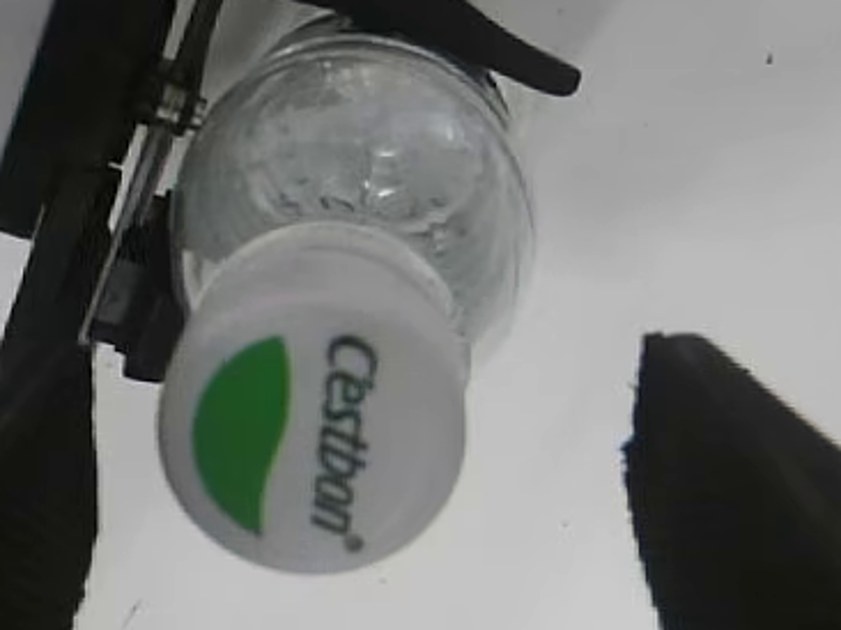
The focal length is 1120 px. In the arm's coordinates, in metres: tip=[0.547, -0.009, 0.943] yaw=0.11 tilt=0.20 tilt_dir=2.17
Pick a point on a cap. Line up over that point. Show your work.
Cap: at (309, 421)
Where the gripper would land: (367, 424)
Error right in the image ≈ -0.005 m
Error up in the image ≈ 0.005 m
Image right, in the arm's axes = (cos(yaw), sin(yaw)) = (cos(0.11), sin(0.11)) = (0.994, 0.110)
Image up, in the arm's axes = (-sin(yaw), cos(yaw)) = (-0.110, 0.994)
Move = error right × image right + error up × image up = -0.005 × (0.994, 0.110) + 0.005 × (-0.110, 0.994) = (-0.006, 0.004) m
New position = tip + move = (0.547, -0.009) + (-0.006, 0.004) = (0.541, -0.005) m
Distance to move = √((-0.006)² + 0.004²) = 0.007 m
Lined up before the move (within 0.02 m)? 0.007 < 0.02, so yes
